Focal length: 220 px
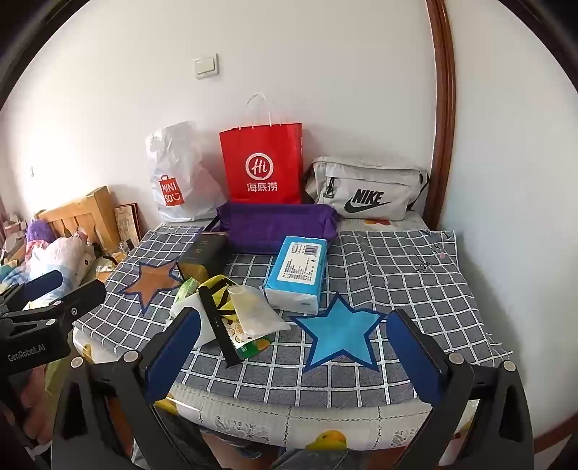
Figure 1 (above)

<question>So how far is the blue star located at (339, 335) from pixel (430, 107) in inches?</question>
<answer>Just about 30.5 inches.</answer>
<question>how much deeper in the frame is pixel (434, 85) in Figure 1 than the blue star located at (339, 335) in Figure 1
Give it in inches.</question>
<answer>Just about 6.5 inches.</answer>
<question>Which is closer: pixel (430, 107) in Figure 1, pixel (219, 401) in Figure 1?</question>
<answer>Pixel (219, 401) in Figure 1 is closer to the camera.</answer>
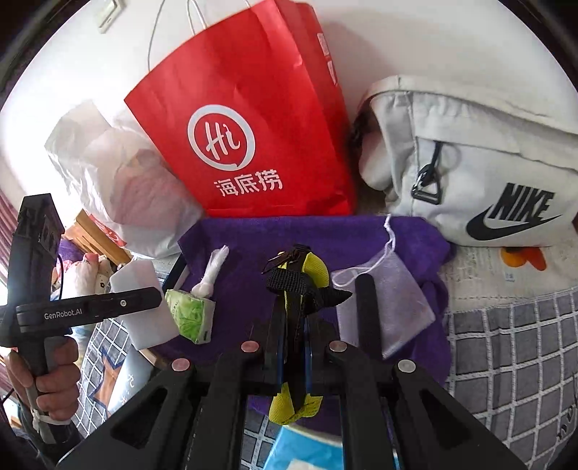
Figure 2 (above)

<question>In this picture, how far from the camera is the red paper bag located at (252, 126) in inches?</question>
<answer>7.5 inches from the camera.</answer>
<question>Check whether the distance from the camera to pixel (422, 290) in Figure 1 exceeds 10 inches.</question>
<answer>yes</answer>
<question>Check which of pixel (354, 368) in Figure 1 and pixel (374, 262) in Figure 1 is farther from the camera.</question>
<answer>Pixel (374, 262) in Figure 1.</answer>
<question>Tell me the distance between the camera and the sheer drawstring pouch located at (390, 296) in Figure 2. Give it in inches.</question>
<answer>It's about 7.6 inches away.</answer>
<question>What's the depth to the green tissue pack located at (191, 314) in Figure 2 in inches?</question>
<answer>Estimated at 8.9 inches.</answer>
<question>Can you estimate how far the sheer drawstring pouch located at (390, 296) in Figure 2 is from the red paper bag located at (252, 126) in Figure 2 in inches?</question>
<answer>Around 8.2 inches, point to point.</answer>
